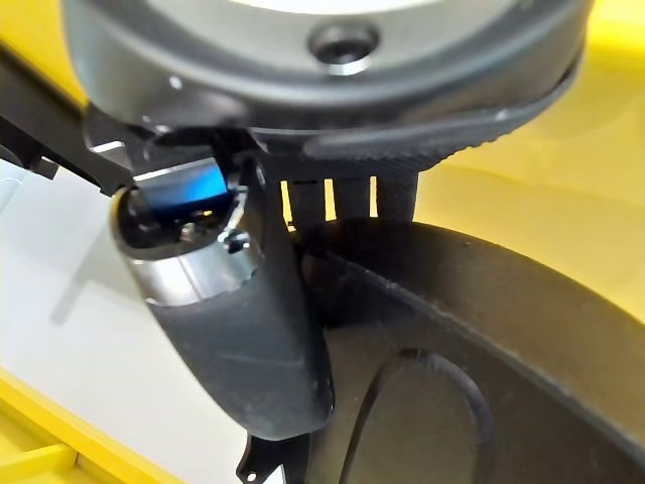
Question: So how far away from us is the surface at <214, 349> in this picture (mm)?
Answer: Approx. 69 mm.

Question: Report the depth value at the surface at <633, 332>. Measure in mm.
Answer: Approx. 64 mm.

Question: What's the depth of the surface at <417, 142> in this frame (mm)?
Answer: Approx. 56 mm.

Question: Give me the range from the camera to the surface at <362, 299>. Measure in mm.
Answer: Approx. 78 mm.

